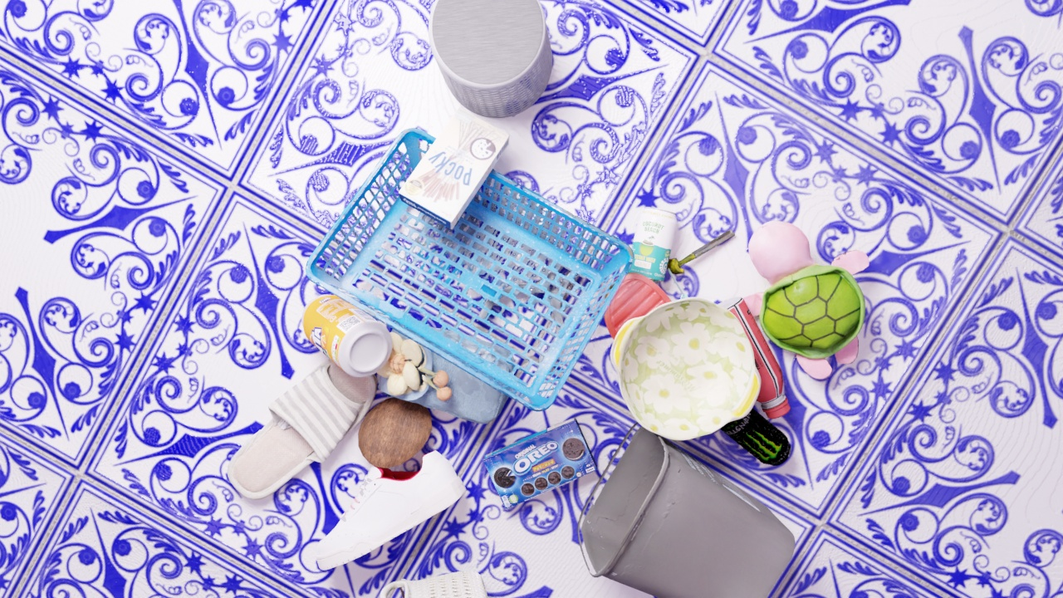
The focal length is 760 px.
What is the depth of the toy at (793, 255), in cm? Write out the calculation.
Endpoints: (804, 234), (805, 372)
Real size ≈ 19.2 cm
Size in the image = sqrt((805 - 804)^2 + (372 - 234)^2) = 138 px
Depth = focal length * real size / size in the image = 760 * 19.2 / 138 = 105.7 cm
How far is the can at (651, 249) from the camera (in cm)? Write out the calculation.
Endpoints: (660, 210), (645, 276)
Real size ≈ 9.6 cm
Size in the image = sqrt((660 - 645)^2 + (276 - 210)^2) = 68 px
Depth = focal length * real size / size in the image = 760 * 9.6 / 68 = 107.3 cm
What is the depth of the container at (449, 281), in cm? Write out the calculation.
Endpoints: (355, 195), (594, 333)
Real size ≈ 36.9 cm
Size in the image = sqrt((594 - 355)^2 + (333 - 195)^2) = 276 px
Depth = focal length * real size / size in the image = 760 * 36.9 / 276 = 101.6 cm
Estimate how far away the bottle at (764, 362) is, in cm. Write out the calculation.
Endpoints: (735, 297), (781, 416)
Real size ≈ 18.0 cm
Size in the image = sqrt((781 - 735)^2 + (416 - 297)^2) = 128 px
Depth = focal length * real size / size in the image = 760 * 18.0 / 128 = 106.9 cm
